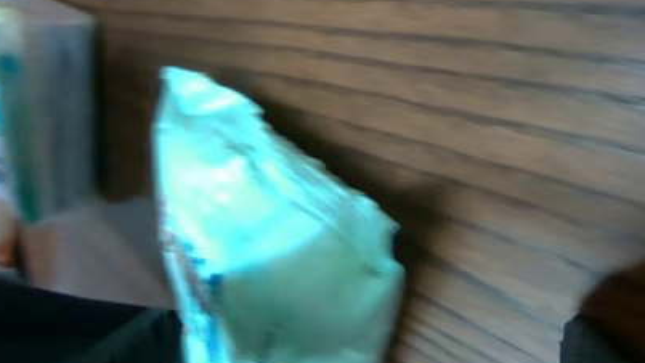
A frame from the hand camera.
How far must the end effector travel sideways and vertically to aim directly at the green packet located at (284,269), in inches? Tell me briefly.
Approximately 0.8in to the left and 0.2in up.
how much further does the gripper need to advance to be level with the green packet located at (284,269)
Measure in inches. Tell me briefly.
0.5in from the fingertips.
